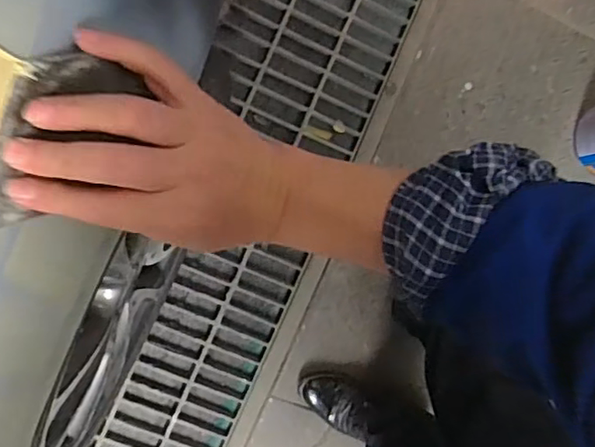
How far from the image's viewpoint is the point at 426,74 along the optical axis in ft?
3.667

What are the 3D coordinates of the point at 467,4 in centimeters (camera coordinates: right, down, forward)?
(32.6, -41.6, 112.1)

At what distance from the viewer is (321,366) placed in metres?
1.110

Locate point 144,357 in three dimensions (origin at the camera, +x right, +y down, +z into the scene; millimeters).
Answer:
(-278, 248, 1117)

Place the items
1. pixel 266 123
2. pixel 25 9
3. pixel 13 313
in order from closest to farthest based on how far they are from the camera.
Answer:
pixel 25 9
pixel 13 313
pixel 266 123

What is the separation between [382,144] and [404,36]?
20.7 cm

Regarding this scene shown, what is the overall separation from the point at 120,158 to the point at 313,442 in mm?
963

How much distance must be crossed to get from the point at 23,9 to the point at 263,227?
0.502ft

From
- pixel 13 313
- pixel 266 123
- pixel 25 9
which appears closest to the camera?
pixel 25 9

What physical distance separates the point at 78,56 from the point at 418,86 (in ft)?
2.937

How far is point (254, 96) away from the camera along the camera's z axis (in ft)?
3.587

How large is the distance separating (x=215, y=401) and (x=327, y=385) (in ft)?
0.692

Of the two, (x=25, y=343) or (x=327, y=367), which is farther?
(x=327, y=367)

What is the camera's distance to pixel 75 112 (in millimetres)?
289

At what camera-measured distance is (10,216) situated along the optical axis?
30.5cm

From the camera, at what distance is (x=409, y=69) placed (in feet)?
3.659

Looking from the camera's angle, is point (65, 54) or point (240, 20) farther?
point (240, 20)

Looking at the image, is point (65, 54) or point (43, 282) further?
point (43, 282)

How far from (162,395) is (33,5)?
3.089ft

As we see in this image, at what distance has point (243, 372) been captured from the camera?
1.116 metres

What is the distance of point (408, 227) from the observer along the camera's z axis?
1.039 feet

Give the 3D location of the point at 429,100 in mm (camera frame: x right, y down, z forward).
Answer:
(252, -233, 1116)

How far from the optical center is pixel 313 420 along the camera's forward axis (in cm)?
112.4
